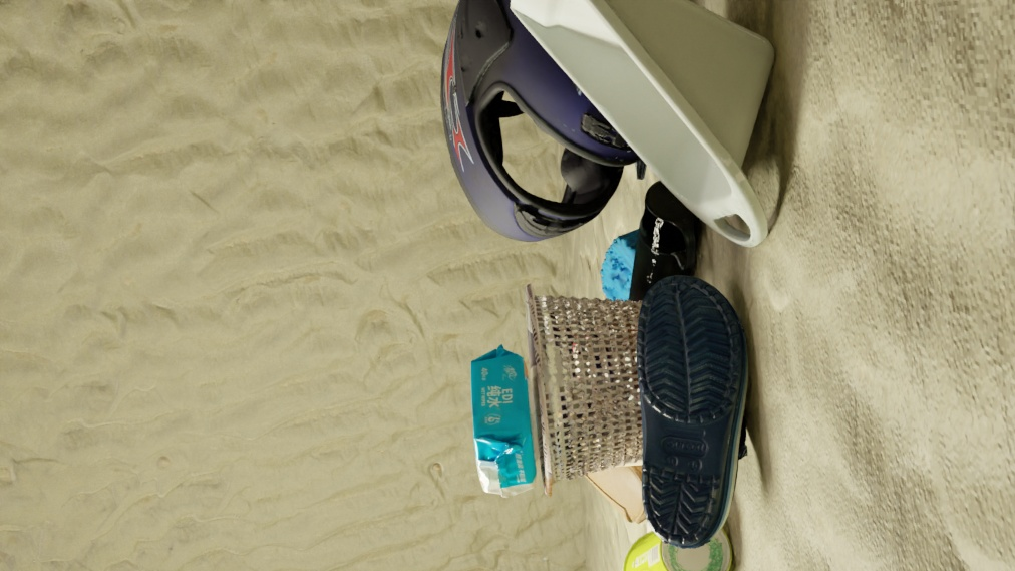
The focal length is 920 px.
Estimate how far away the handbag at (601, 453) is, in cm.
136.6
